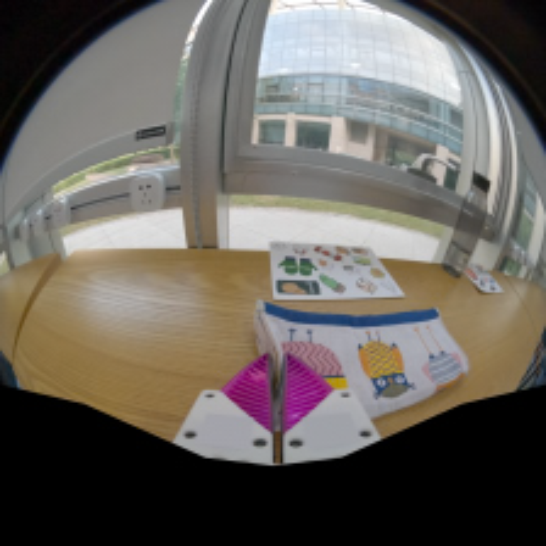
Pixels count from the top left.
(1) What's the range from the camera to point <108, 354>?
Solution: 15.3 centimetres
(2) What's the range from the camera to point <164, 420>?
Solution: 11.7 centimetres
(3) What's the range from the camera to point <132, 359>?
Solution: 15.7 centimetres
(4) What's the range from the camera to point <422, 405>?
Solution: 12.8 centimetres
